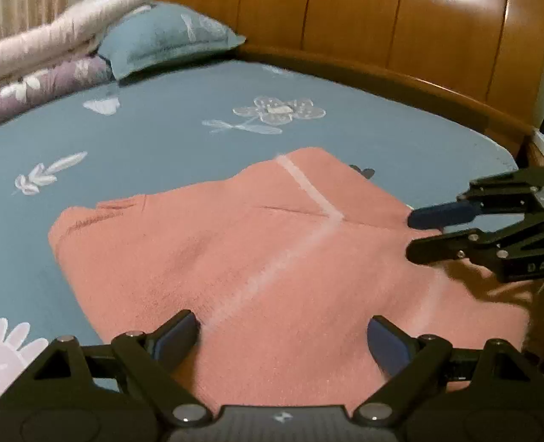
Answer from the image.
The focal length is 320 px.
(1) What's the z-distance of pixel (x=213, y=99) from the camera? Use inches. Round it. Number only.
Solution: 23
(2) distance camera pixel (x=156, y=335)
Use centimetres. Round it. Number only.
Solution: 11
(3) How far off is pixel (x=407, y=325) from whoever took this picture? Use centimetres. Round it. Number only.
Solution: 16
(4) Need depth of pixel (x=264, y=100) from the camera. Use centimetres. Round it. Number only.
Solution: 59
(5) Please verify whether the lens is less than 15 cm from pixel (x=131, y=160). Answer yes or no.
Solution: No
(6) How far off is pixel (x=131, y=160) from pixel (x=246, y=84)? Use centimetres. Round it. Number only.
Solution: 41
